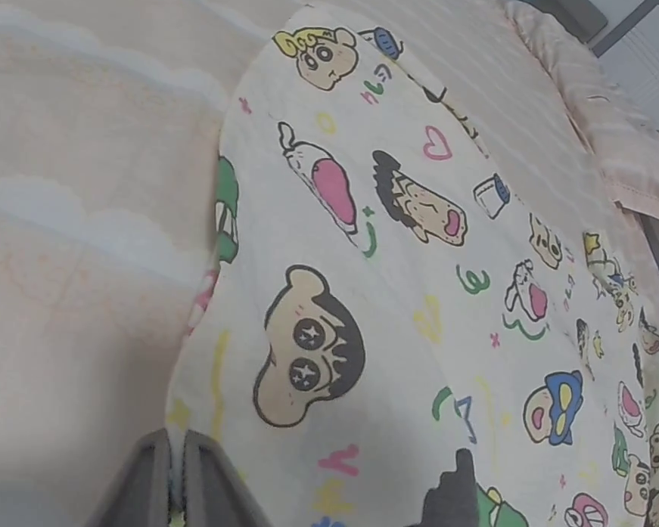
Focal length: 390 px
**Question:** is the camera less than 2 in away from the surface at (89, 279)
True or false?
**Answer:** false

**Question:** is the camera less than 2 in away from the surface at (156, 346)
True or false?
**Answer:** false

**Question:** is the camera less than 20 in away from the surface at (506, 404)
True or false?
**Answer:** true

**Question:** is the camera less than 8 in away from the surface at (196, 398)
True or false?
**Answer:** true

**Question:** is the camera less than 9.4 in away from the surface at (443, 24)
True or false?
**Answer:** false

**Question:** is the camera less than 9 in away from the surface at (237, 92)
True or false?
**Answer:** true

